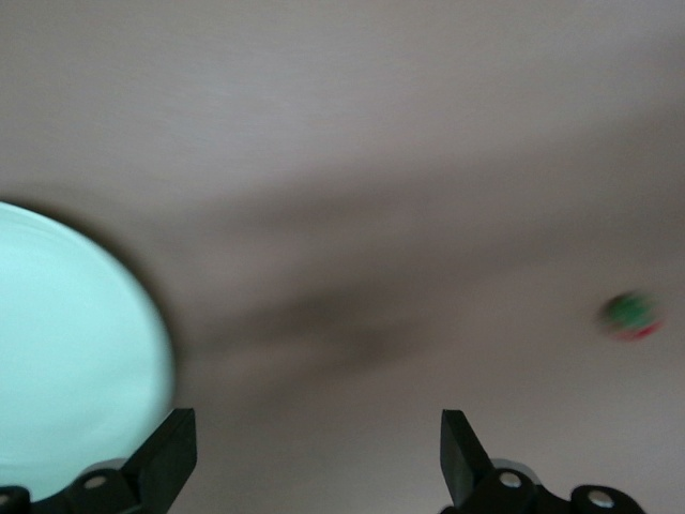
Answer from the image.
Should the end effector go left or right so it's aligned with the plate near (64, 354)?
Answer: Left
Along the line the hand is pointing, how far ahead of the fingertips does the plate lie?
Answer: 9.9 cm
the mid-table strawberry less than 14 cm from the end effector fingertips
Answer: No
